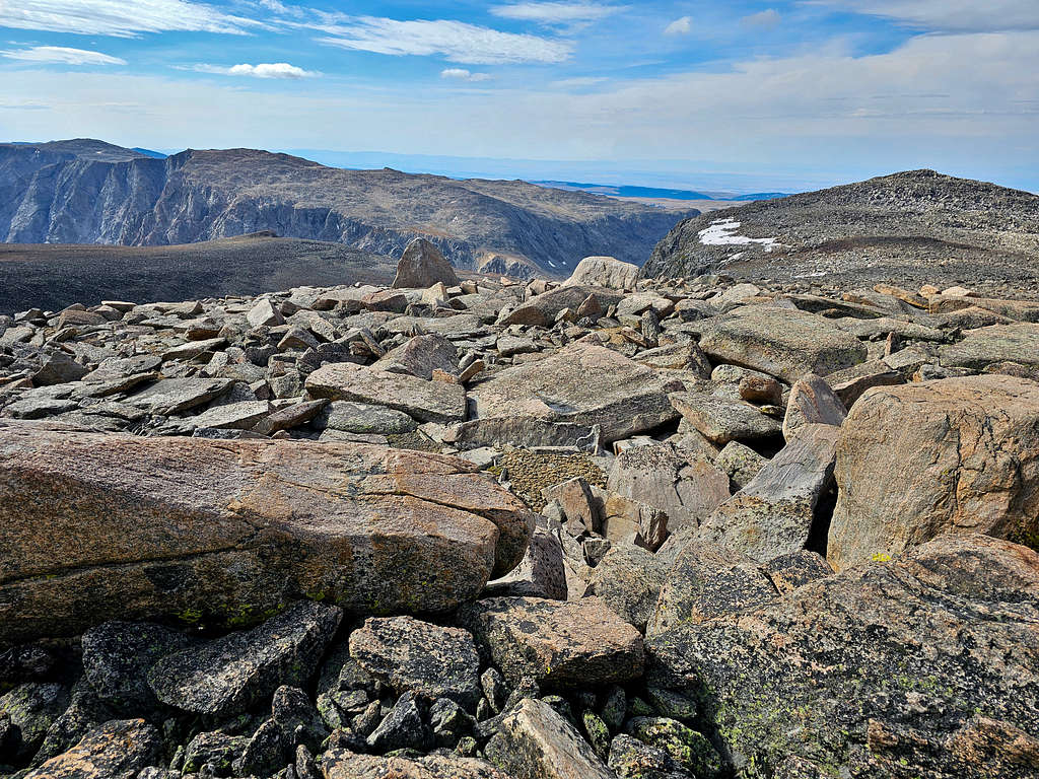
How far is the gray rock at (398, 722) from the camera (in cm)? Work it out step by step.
Endpoints: (366, 738), (430, 738)
Actual span ~ 28.0 cm
Span in pixels = 430 - 366 = 64 px
Focal length ~ 610 px
Distance = focal length * actual span / span in pixels = 610 * 28.0 / 64 = 266.9 cm
